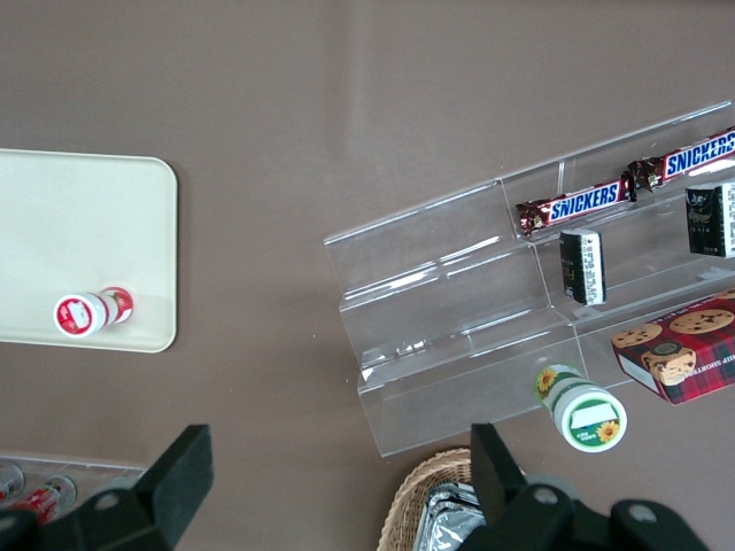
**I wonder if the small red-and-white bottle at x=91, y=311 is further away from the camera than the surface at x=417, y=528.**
no

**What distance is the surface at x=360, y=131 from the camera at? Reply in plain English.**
It's roughly 56.8 cm from the lens.

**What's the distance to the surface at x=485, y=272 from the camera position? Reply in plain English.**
58.6 cm from the camera.

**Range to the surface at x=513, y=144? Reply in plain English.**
I'd say 56.4 cm.

